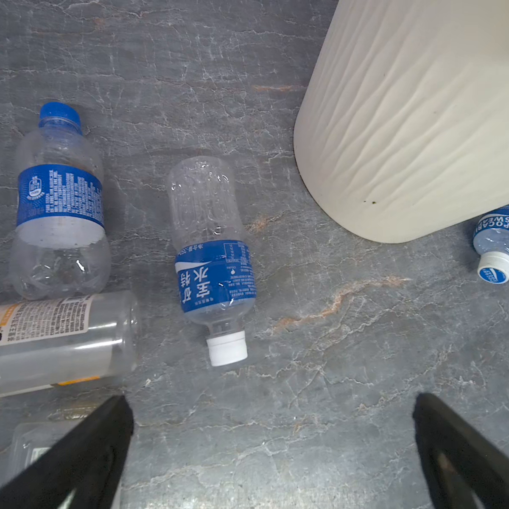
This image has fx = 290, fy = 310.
Using the usual image convention with the origin at the top-left corner, which has a greater row index: the long bottle at (3, 348) or the blue-cap bottle at (58, 207)?
Answer:
the long bottle
Moving a pointer rightward across the image, is the blue-cap bottle at (58, 207) reached after the white-cap bottle at (212, 260)?
Answer:
no
If the white-cap bottle at (212, 260) were nudged slightly to the left from the camera's view, would the white-cap bottle at (212, 260) and the blue-cap bottle at (58, 207) end up closer together or further apart?
Answer:
closer together
Suppose the wrist-camera picture is spun 180 degrees. Of the long bottle at (3, 348) or the white-cap bottle at (212, 260), which ends up closer to the image's bottom?
Answer:
the white-cap bottle
